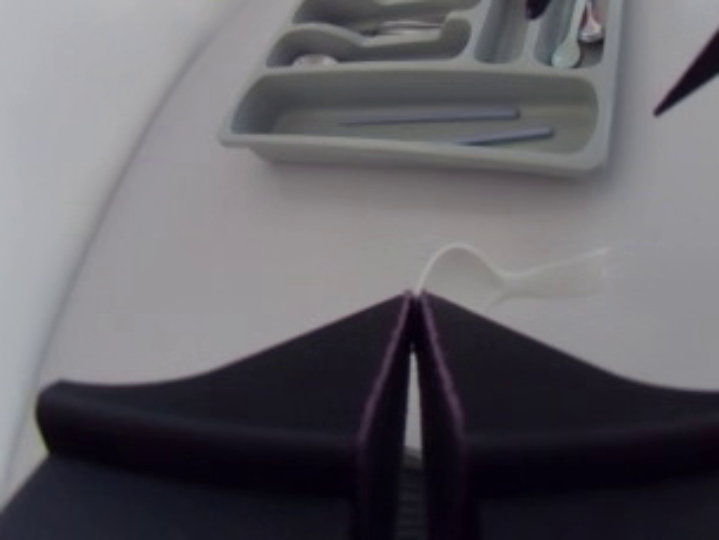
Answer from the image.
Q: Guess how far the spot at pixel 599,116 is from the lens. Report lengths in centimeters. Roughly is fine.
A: About 34 centimeters.
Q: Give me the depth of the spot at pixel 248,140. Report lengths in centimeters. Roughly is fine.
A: Approximately 47 centimeters.
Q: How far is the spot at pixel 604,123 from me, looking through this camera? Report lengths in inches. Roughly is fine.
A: About 13 inches from the camera.
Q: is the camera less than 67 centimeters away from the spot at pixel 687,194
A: yes
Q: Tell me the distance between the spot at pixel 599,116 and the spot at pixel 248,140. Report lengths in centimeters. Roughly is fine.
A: That's roughly 31 centimeters.
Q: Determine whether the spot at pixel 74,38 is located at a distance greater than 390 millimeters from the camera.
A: yes
